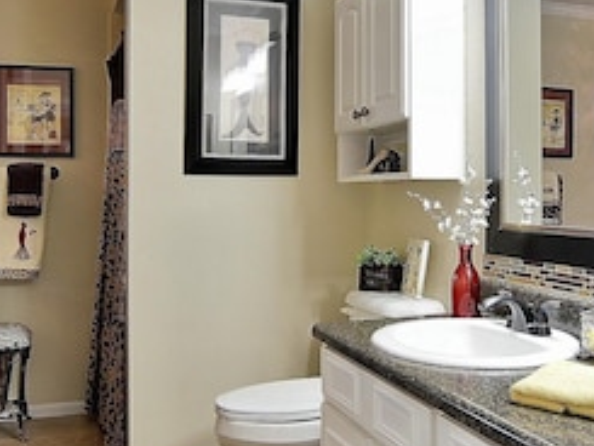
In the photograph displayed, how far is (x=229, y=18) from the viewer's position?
2932mm

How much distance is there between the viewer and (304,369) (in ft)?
10.3

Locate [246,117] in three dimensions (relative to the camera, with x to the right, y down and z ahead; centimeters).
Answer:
(-22, -47, 300)

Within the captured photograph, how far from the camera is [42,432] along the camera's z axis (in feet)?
12.1

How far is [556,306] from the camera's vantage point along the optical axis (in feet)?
6.01

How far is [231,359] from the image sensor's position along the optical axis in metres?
3.02

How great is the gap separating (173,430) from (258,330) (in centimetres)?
54

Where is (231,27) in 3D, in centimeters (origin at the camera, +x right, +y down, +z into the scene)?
(-28, -86, 294)

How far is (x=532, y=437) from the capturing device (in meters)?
1.07

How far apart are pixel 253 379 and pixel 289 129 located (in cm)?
111

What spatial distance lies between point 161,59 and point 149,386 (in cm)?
137

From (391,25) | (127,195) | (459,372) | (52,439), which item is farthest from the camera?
(52,439)

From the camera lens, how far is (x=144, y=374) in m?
2.90

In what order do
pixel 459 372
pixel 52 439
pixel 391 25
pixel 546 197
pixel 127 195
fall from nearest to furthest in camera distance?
1. pixel 459 372
2. pixel 546 197
3. pixel 391 25
4. pixel 127 195
5. pixel 52 439

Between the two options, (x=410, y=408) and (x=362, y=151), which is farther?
(x=362, y=151)

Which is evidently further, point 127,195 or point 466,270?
point 127,195

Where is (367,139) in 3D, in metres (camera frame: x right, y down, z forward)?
(0.30, -0.37, 2.92)

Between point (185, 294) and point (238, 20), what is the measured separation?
1.21 metres

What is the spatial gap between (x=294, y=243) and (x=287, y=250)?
0.05m

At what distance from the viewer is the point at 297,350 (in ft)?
10.3

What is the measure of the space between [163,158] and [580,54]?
1.72m

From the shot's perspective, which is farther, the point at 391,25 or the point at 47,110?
the point at 47,110

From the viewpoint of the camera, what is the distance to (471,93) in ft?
7.54
